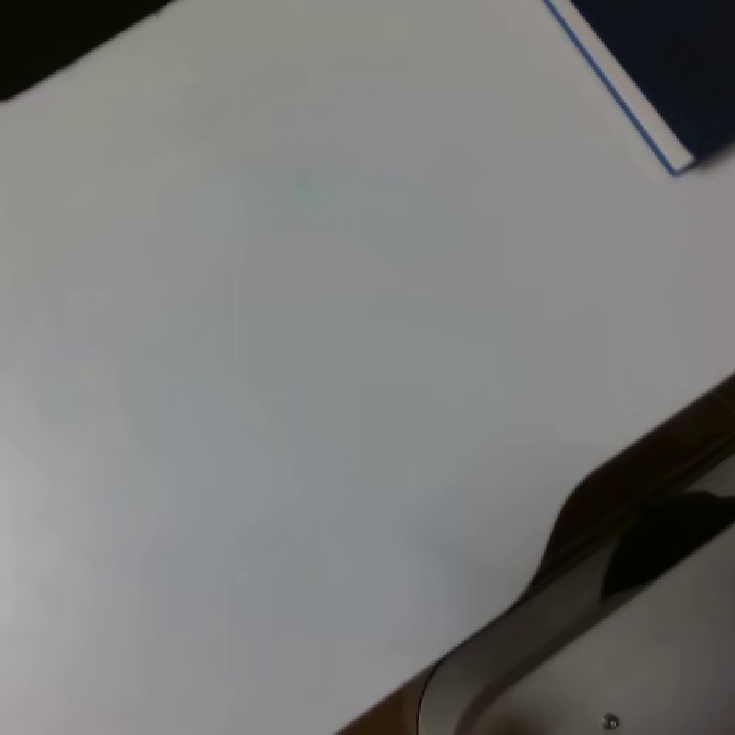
Query: Do the fingers need to come up or go down in the wrist cam's view to aim at the dark navy notebook near (704, 61)?
Result: Shift up, then it points at the dark navy notebook near (704, 61).
Query: Which way is the dark navy notebook near (704, 61), left or right of the gripper jaws?
Result: The dark navy notebook near (704, 61)? right.
Query: Along the viewing direction, how far away is the dark navy notebook near (704, 61)? In cm, please.
Result: I'd say 40.6 cm.
